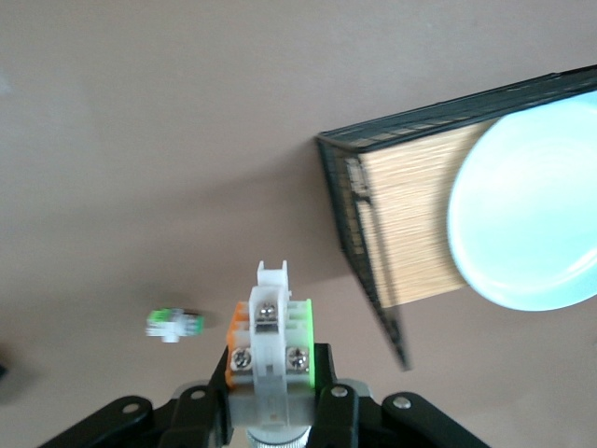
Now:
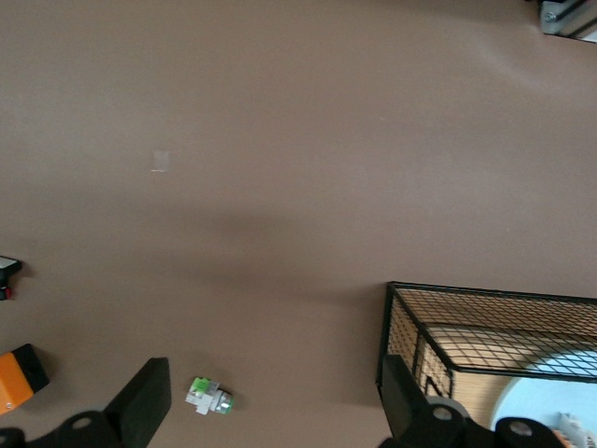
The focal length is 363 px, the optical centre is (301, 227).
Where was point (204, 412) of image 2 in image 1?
[174, 339]
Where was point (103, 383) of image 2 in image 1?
[64, 351]
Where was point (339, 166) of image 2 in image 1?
[209, 15]
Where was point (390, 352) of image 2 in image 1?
[342, 210]
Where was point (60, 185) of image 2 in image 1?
out of view
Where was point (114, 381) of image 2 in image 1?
[74, 345]
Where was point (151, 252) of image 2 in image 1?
[44, 197]
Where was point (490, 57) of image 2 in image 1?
out of view
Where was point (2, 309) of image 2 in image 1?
out of view
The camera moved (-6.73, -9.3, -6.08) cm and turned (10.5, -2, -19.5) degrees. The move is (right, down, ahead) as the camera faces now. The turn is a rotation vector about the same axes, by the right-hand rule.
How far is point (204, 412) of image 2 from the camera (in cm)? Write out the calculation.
Same point in image 1: (174, 339)
Lens distortion: small
Corrected for the turn = (174, 339) rotated by (-10.5, 2, 19.5) degrees = (137, 362)
Disparity in x = 137 - 204 = -67 px
Pixels from centre = 137 - 301 = -164 px
Depth = (focal length * move right - pixels from centre * move ahead) / disparity = (363 * (-6.73) - (-164) * (-6.08)) / (-67) = (-2442.99 - 997.12) / (-67) = -3440.11 / (-67) = 51.3 cm
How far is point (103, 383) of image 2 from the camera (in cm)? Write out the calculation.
Same point in image 1: (64, 351)
Lens distortion: small
Corrected for the turn = (64, 351) rotated by (-10.5, 2, 19.5) degrees = (28, 335)
Disparity in x = 28 - 103 = -75 px
Pixels from centre = 28 - 301 = -273 px
Depth = (focal length * move right - pixels from centre * move ahead) / disparity = (363 * (-6.73) - (-273) * (-6.08)) / (-75) = (-2442.99 - 1659.84) / (-75) = -4102.83 / (-75) = 54.7 cm
